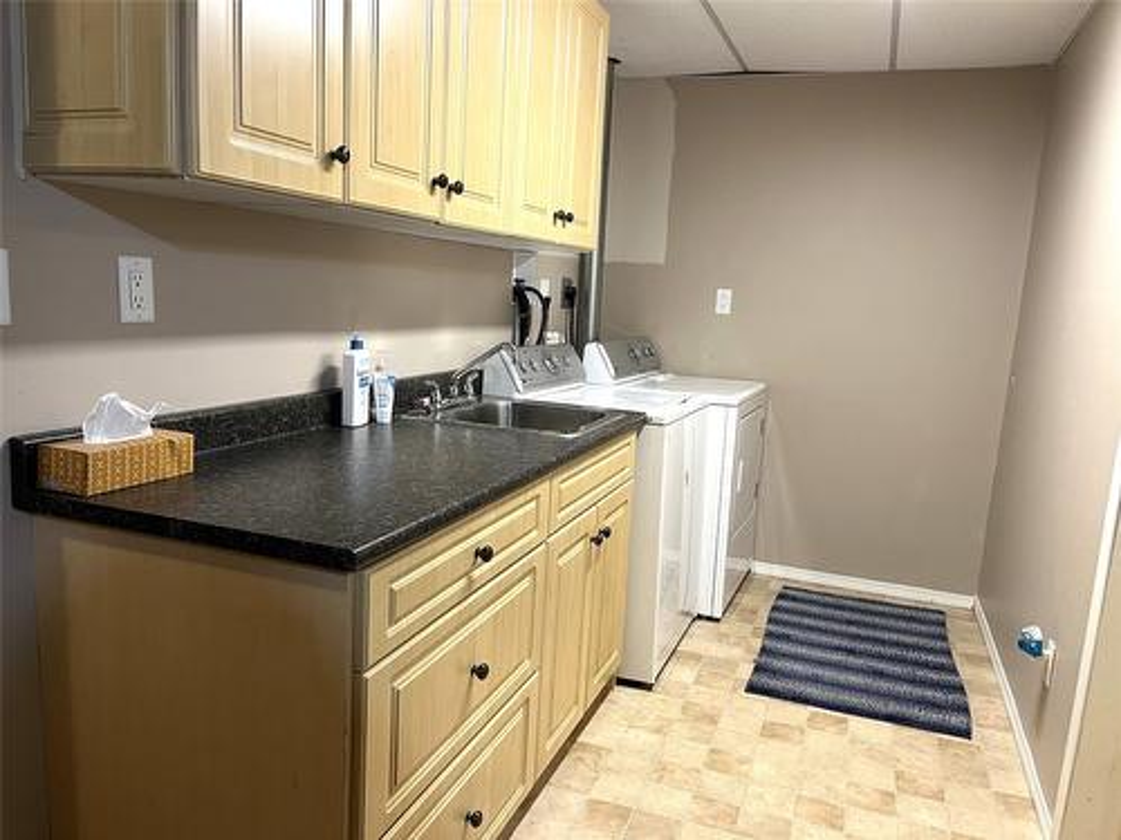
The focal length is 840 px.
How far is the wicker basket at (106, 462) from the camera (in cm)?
128.1
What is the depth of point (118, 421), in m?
1.346
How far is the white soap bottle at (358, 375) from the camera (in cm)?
197.6
